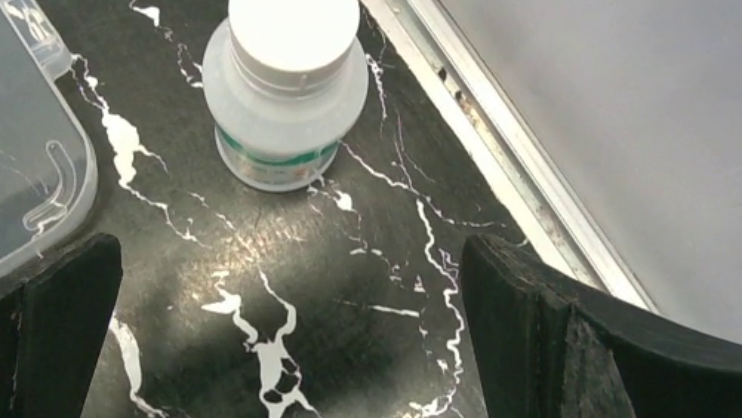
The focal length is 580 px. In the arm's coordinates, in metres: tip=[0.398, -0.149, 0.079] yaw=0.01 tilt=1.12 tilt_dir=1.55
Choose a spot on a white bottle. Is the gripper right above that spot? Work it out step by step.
White bottle: pixel (285, 76)
Where the gripper would land: (280, 267)
Offset right in the image: about -0.003 m
Offset up in the image: about 0.033 m
Image right, in the arm's axes = (cos(yaw), sin(yaw)) = (cos(0.01), sin(0.01)) = (1.000, 0.010)
Image up, in the arm's axes = (-sin(yaw), cos(yaw)) = (-0.010, 1.000)
Move = offset right * image right + offset up * image up = -0.003 * (1.000, 0.010) + 0.033 * (-0.010, 1.000) = (-0.003, 0.033) m
Target = tip + move = (0.398, -0.149) + (-0.003, 0.033) = (0.395, -0.116) m
Length of the move = sqrt((-0.003)^2 + 0.033^2) = 0.033 m
Lined up (within 0.02 m)? 0.033 >= 0.02, so no
